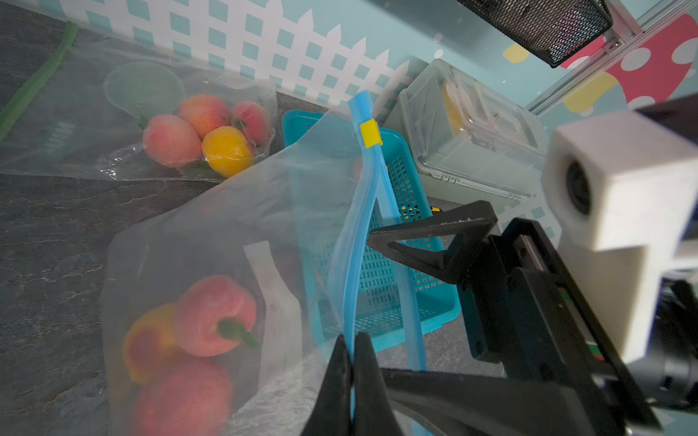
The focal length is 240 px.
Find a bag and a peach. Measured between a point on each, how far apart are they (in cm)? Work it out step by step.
Bag: pixel (98, 126), depth ≈ 35.0 cm
Peach: pixel (171, 138), depth ≈ 33.9 cm
Difference across the image ≈ 11.5 cm
Depth difference = 35.0 - 33.9 = 1.1 cm
Straight-line distance = √(difference across the image² + depth difference²) = √(11.5² + 1.1²) = 11.6 cm
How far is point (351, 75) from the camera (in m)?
0.588
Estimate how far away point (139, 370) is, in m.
0.261
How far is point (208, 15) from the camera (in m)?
0.442
